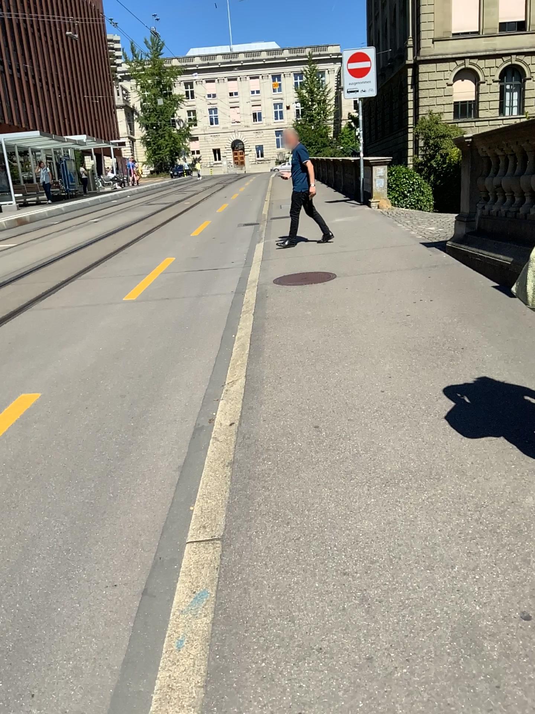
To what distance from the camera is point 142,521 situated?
2619 millimetres

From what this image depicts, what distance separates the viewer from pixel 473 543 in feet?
6.91

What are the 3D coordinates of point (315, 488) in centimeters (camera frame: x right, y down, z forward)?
(20, 57, 257)

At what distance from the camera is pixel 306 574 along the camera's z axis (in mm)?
2055

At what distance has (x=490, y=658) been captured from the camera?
165 centimetres

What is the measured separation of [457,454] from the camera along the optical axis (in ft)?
8.89

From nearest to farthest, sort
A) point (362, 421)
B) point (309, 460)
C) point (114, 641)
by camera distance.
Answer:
point (114, 641), point (309, 460), point (362, 421)

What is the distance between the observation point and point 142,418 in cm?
373

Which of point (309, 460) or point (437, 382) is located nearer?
point (309, 460)

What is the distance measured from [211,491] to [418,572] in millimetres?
1007

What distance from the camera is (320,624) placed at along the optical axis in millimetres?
1834

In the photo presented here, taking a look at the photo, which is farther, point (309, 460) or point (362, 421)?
point (362, 421)

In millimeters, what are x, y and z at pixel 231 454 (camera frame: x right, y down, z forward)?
(-185, 495, 2957)

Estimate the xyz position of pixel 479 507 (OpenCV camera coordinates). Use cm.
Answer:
(82, 59, 230)

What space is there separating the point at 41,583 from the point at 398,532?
4.53 ft

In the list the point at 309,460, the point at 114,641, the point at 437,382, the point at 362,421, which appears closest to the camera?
the point at 114,641

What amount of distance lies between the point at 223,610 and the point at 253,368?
224cm

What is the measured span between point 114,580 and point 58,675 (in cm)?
43

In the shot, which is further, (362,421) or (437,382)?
(437,382)

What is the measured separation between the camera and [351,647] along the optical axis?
1.74 m

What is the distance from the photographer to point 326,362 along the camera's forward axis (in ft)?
13.2

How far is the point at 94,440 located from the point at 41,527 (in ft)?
2.81

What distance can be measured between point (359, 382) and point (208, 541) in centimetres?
165
